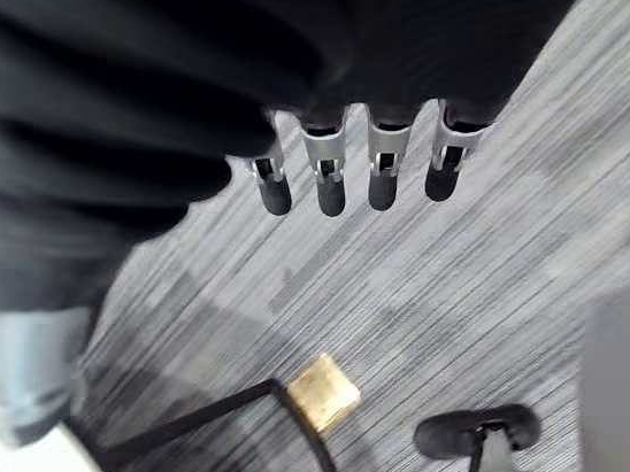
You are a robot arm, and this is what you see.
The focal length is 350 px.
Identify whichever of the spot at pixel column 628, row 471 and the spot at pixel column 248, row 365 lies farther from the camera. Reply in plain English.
Measured from the camera, the farther of the spot at pixel column 628, row 471 and the spot at pixel column 248, row 365 is the spot at pixel column 248, row 365.

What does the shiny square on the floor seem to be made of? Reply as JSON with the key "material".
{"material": "metal"}

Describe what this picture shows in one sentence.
A robotic hand with four black-tipped fingers hangs over a grey streaked floor that has a gold-coloured square set in it, with black bars and a black rounded object nearby.

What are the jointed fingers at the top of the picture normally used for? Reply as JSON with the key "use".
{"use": "gripping and holding objects"}

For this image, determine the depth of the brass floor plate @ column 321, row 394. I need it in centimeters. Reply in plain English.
The picture puts the brass floor plate @ column 321, row 394 at a depth of 60.9cm.

